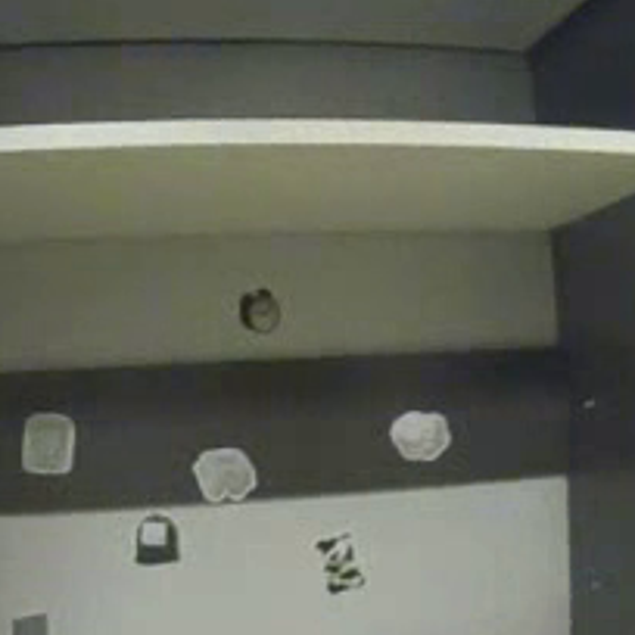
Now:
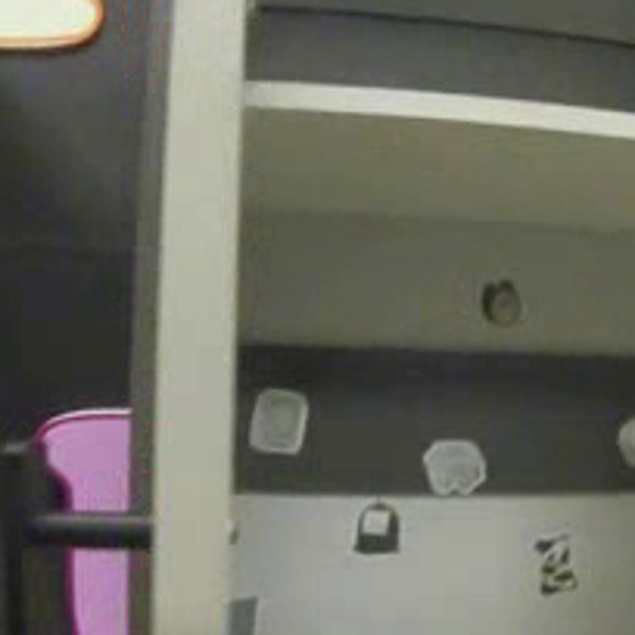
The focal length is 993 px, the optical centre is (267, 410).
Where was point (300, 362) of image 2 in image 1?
[61, 385]
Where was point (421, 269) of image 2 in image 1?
[174, 285]
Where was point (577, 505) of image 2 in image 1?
[357, 503]
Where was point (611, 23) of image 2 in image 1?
[350, 25]
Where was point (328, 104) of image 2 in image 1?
[2, 144]
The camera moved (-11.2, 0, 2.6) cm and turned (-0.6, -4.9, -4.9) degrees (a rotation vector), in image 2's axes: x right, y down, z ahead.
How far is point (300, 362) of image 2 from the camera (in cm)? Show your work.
Same point in image 1: (61, 385)
Lens distortion: too large to triangulate
Depth ~ 70.6 cm
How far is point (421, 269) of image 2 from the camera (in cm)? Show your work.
Same point in image 1: (174, 285)
Lens distortion: too large to triangulate
Depth ~ 72.3 cm
